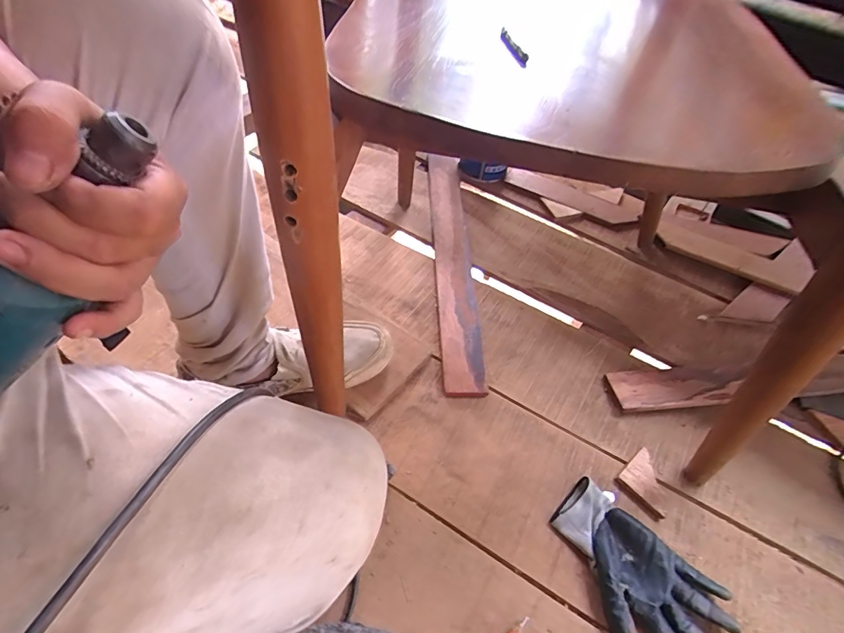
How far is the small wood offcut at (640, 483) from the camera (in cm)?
59.0
